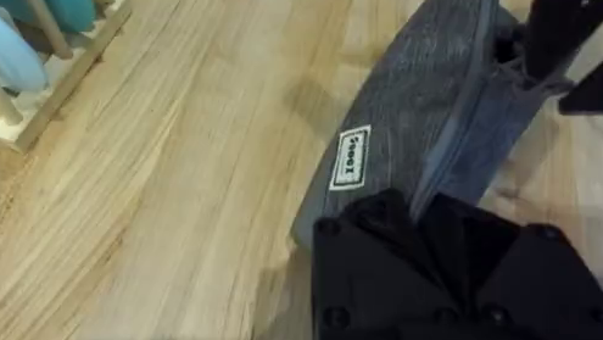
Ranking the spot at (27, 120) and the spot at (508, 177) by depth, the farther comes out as the spot at (508, 177).
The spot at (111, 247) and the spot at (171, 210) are 3.6 centimeters apart.
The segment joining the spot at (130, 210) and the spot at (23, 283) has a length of 6.1 centimeters.
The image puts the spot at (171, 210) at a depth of 25.2 centimeters.
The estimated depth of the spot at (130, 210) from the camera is 24.8 centimeters.
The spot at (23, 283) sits 22.2 centimeters from the camera.
